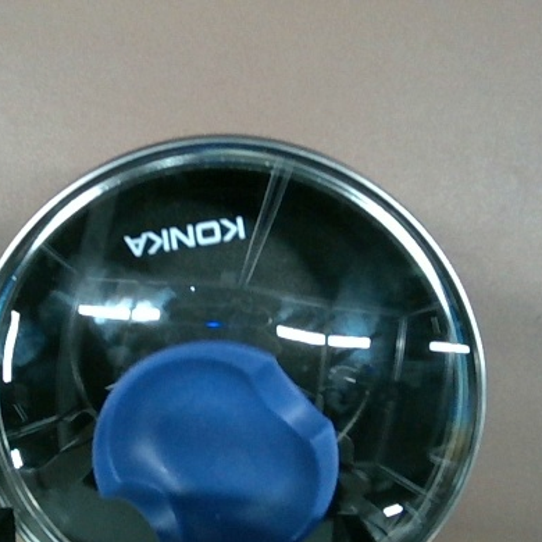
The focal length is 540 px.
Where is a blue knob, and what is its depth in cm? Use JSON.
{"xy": [211, 444], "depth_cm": 13.4}
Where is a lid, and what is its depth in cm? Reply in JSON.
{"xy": [252, 243], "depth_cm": 17.7}
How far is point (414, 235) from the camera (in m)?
0.166
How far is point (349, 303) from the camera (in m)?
0.182
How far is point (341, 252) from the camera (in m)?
0.176
